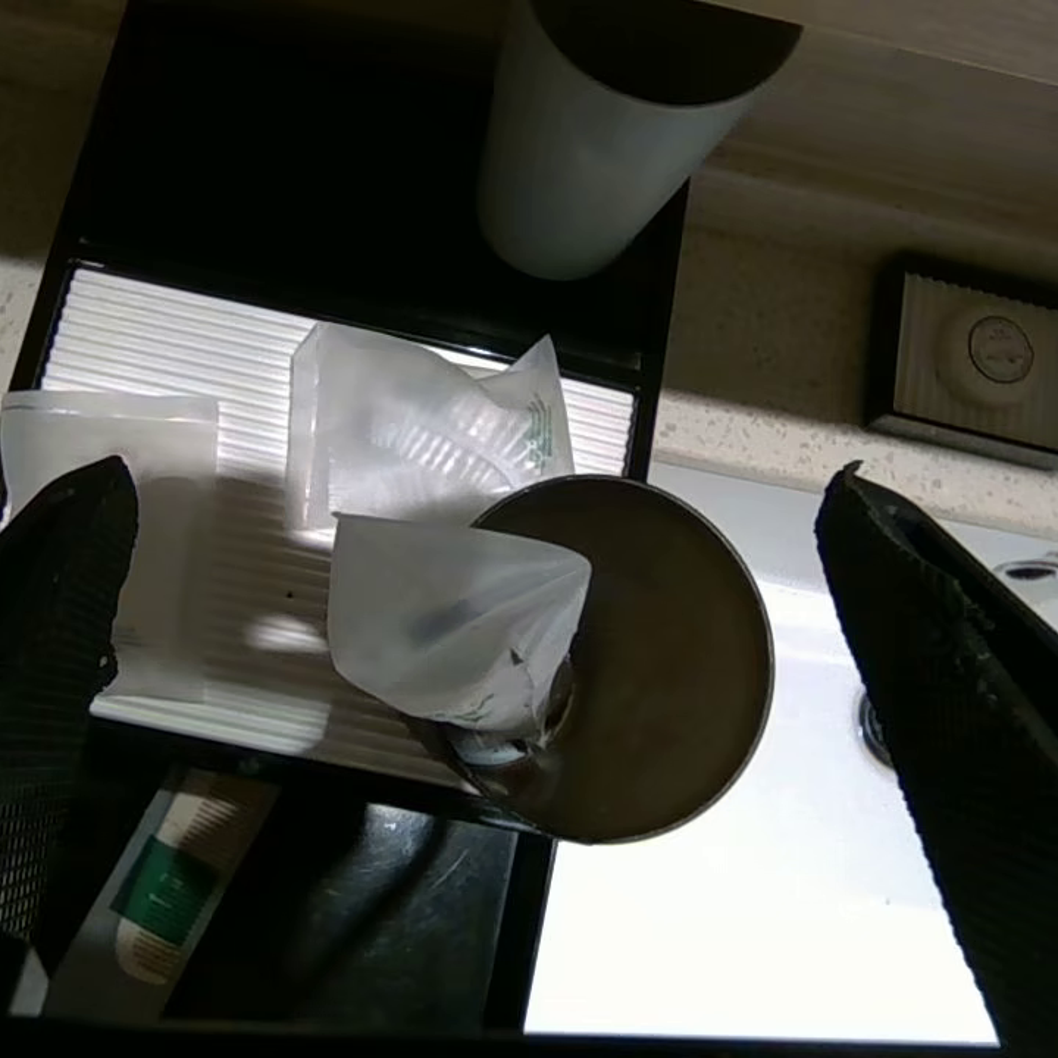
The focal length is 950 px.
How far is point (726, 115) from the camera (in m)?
0.242
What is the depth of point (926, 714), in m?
0.101
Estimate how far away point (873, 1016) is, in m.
0.508
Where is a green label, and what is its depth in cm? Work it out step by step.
Location: (168, 886)
Edges: (145, 928), (187, 853)
Size in pixels = sqrt((187 - 145)**2 + (928 - 853)**2) = 86 px
Real size ~ 2.9 cm
Depth = focal length * real size / size in pixels = 950 * 2.9 / 86 = 32.0 cm
